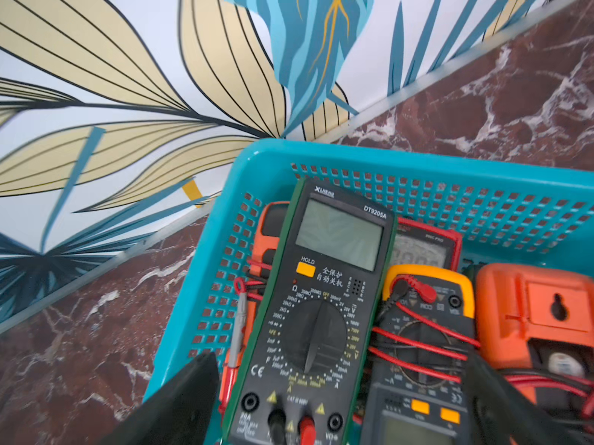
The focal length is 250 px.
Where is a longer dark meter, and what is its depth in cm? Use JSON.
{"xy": [300, 373], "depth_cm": 16.4}
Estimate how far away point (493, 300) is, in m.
0.180
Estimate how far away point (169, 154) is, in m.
0.306
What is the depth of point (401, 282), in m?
0.187
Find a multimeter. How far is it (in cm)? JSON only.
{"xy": [415, 409], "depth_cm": 15.7}
